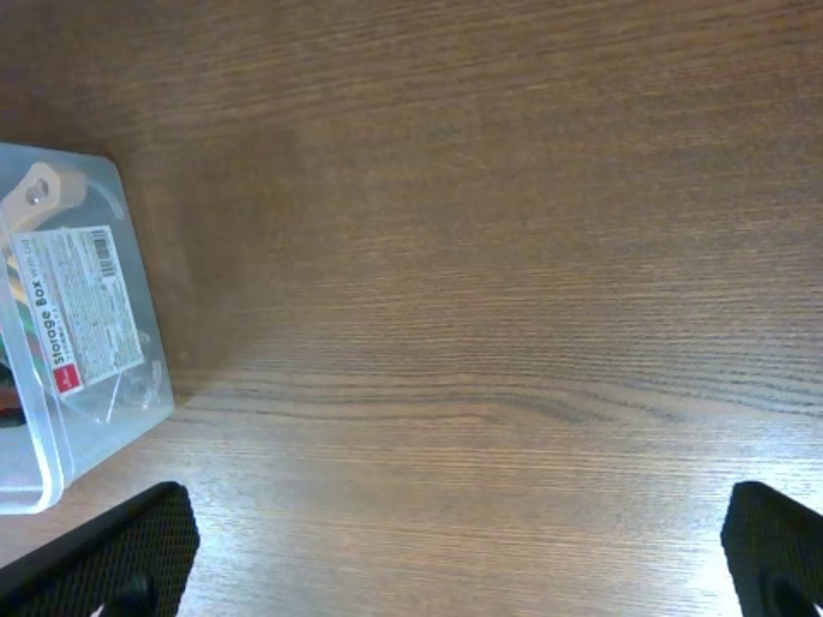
<question>Camera distance of the container (inches)?</question>
<answer>10.5 in</answer>
<question>Estimate the physical length of the white label from the picture. (in inches)</question>
<answer>3.1 in</answer>
